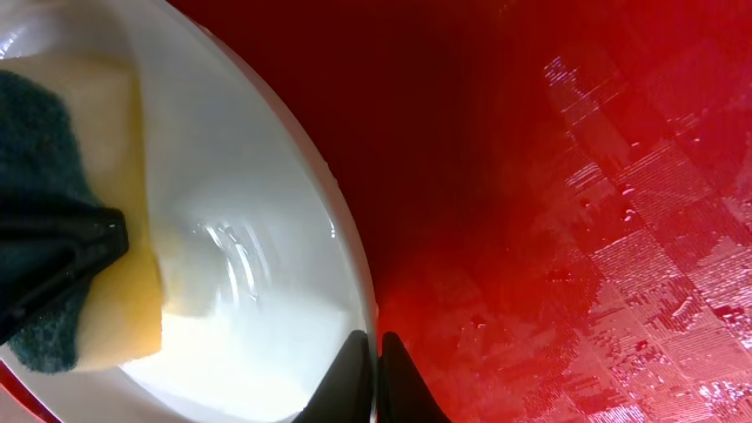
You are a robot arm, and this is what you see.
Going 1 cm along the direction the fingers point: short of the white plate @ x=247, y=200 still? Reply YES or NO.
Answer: YES
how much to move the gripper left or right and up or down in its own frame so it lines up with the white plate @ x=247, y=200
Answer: Left by 1.4 in, up by 1.1 in
